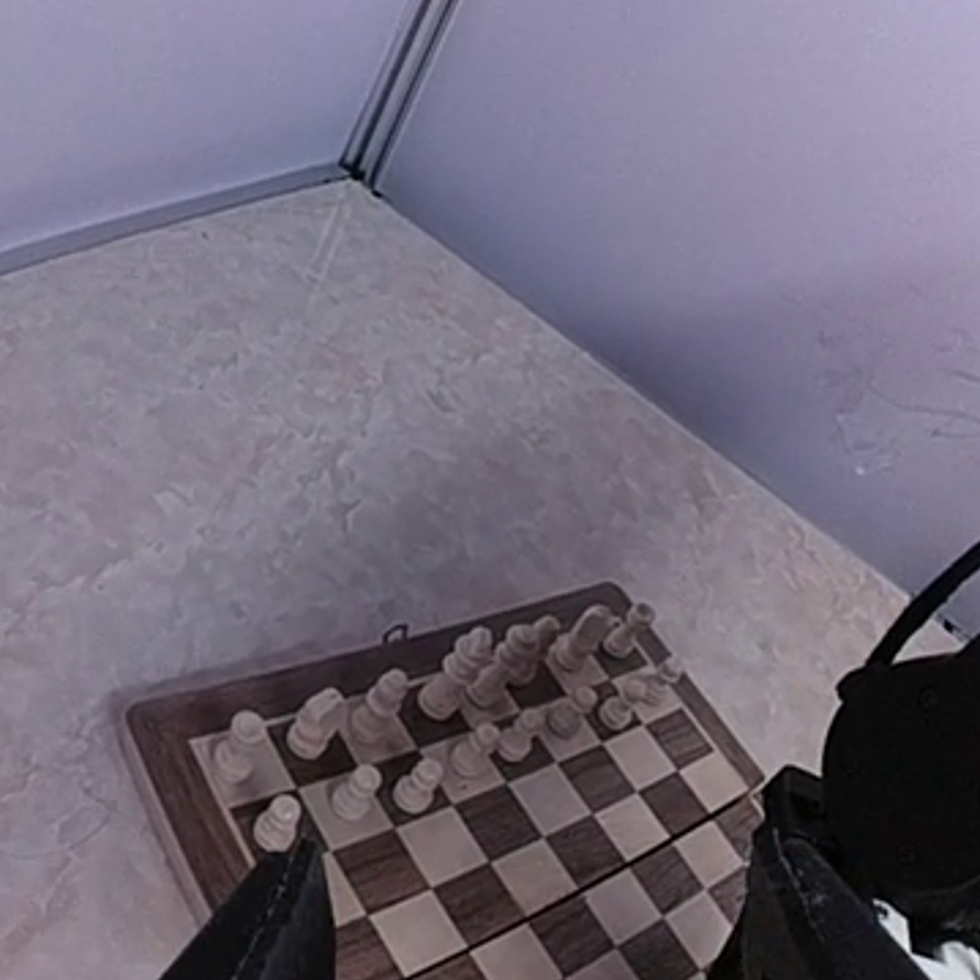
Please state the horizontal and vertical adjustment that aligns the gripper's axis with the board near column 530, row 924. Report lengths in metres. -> right: 0.002 and down: 0.255
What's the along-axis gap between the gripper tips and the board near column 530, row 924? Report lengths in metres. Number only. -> 0.166
